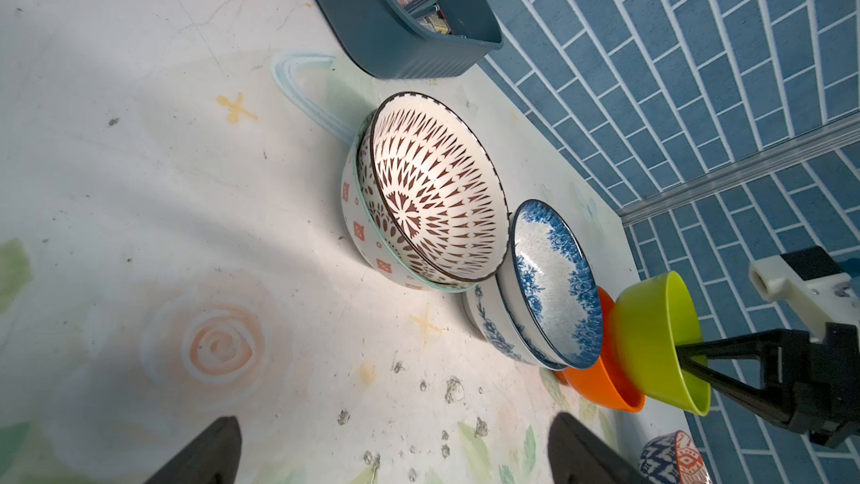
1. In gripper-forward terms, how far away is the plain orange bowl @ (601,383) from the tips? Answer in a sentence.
Along the gripper's pointing direction, the plain orange bowl @ (601,383) lies ahead of the fingertips by 0.128 meters.
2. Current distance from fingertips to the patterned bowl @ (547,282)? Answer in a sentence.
From the fingertips, the distance to the patterned bowl @ (547,282) comes to 0.239 meters.
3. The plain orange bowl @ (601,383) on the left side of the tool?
no
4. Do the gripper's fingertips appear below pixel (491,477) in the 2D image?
No.
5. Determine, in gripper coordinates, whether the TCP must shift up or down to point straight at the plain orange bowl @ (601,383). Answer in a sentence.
To aim directly at the plain orange bowl @ (601,383), the end effector must shift, in its own frame, down.
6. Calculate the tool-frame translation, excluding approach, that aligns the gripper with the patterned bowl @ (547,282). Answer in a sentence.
To line the gripper up with the patterned bowl @ (547,282) in its own frame, it should move 0.140 meters to the right and 0.077 meters down.
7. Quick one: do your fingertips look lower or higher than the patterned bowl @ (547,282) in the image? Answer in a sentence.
In the image, the fingertips appear lower than the patterned bowl @ (547,282).
